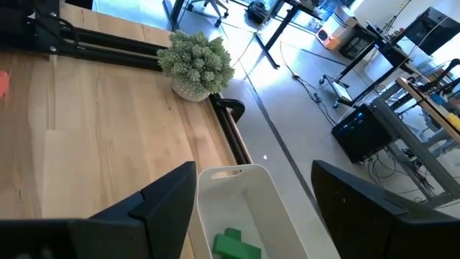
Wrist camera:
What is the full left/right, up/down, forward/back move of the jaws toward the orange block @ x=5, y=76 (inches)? 13.6 inches to the left / 0.4 inches up / 9.7 inches forward
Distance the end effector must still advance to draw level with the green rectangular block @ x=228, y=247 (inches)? ~6.8 inches
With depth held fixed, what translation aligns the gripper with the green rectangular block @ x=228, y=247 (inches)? 0.8 inches to the left / 9.4 inches down
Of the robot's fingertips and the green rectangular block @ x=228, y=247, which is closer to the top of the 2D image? the robot's fingertips
